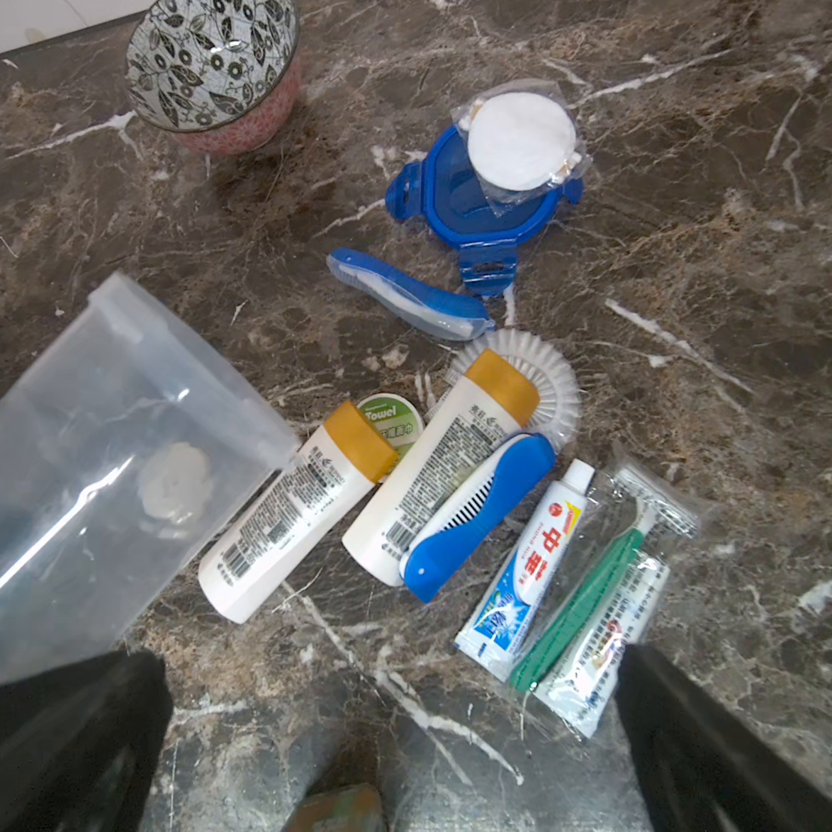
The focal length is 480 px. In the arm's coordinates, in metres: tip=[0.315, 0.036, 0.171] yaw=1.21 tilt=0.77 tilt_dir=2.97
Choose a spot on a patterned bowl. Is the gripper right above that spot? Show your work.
Patterned bowl: pixel (211, 55)
Spot straight below the gripper: (450, 601)
Gap right in the picture: about -0.157 m
Gap up in the picture: about 0.339 m
Picture right, in the arm's axes = (cos(yaw), sin(yaw)) = (cos(1.21), sin(1.21)) = (0.353, 0.936)
Picture up, in the arm's axes = (-sin(yaw), cos(yaw)) = (-0.936, 0.353)
Move = gap right * picture right + gap up * picture up = -0.157 * (0.353, 0.936) + 0.339 * (-0.936, 0.353) = (-0.373, -0.027) m
New position = tip + move = (0.315, 0.036) + (-0.373, -0.027) = (-0.058, 0.009) m
Distance to move = sqrt((-0.373)^2 + (-0.027)^2) = 0.374 m
Lined up (within 0.02 m)? 0.374 >= 0.02, so no
